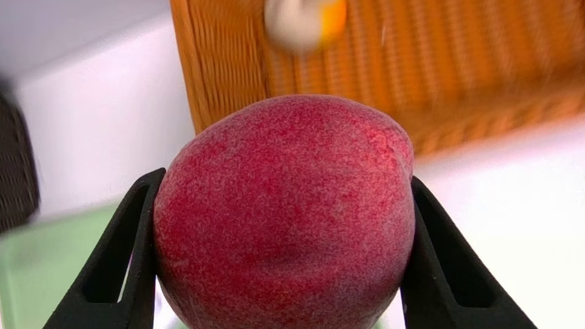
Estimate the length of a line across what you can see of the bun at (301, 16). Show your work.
True size: about 6.2 cm
Edges: (264, 16), (345, 16)
Size in the image = 345 - 264 = 81 px
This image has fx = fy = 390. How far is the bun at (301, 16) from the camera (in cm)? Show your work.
Depth = focal length * true size / size in the image = 390 * 6.2 / 81 = 29.9 cm
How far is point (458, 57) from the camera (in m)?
0.28
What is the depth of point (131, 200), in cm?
10.6
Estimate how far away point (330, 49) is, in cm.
31.5
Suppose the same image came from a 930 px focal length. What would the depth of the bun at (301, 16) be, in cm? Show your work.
Depth = focal length * true size / size in the image = 930 * 6.2 / 81 = 71.2 cm
